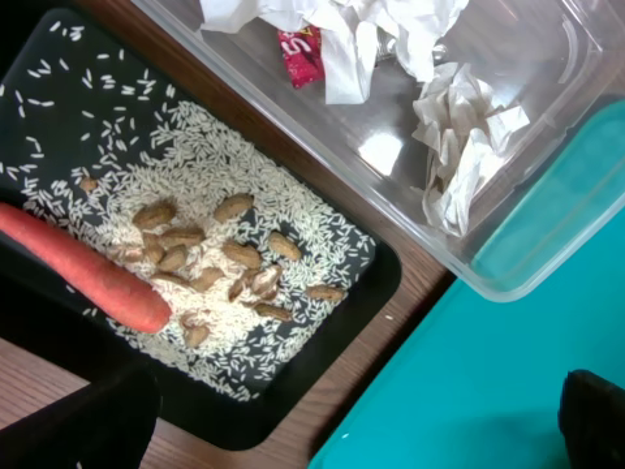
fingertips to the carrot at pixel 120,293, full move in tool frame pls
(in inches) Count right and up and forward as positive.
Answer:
(-6.0, -3.1, 6.1)
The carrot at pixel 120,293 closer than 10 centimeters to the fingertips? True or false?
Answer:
False.
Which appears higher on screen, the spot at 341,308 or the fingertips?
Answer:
The spot at 341,308.
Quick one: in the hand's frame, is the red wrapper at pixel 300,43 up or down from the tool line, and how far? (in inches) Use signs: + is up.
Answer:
2.6
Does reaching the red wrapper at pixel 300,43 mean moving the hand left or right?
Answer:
left
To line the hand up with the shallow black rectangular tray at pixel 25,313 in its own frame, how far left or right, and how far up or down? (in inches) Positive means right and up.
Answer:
(-8.5, -3.6)
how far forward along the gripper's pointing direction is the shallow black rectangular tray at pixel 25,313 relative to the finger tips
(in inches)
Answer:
5.9
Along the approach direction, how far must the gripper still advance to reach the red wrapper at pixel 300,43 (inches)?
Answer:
6.9
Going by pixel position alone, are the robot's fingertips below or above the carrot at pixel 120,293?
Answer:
Below.
